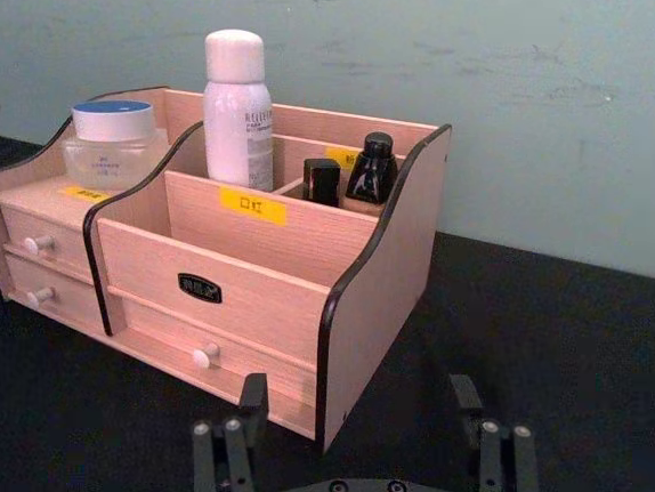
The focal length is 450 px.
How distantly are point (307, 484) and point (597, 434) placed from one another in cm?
16.9

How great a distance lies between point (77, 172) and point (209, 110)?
119mm

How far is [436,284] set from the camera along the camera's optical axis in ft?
1.29

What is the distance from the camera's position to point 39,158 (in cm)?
33.8

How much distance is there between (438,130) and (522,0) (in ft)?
0.58

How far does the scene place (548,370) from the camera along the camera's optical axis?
301 millimetres

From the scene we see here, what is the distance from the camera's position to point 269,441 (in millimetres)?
247

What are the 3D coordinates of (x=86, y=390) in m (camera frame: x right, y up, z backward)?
(-0.145, -0.087, -0.271)

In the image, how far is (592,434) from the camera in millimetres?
255

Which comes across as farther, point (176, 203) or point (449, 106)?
point (449, 106)

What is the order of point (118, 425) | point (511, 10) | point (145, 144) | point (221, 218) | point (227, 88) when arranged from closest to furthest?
point (118, 425), point (227, 88), point (221, 218), point (145, 144), point (511, 10)

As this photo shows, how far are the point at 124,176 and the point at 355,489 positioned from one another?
288 mm

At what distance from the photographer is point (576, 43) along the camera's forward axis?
375mm

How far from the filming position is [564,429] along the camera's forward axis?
0.26 m

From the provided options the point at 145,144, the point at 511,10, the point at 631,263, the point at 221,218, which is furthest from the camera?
the point at 631,263

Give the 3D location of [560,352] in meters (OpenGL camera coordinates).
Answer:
(0.168, -0.076, -0.317)

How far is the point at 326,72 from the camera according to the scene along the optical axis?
47.9 cm

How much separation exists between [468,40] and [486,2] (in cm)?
3.3

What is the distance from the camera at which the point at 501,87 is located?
1.354ft

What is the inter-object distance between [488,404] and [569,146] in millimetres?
263

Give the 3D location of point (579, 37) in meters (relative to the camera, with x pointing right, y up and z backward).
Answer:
(0.213, 0.177, -0.372)

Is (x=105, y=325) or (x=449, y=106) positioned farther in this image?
(x=449, y=106)

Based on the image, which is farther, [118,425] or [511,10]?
[511,10]
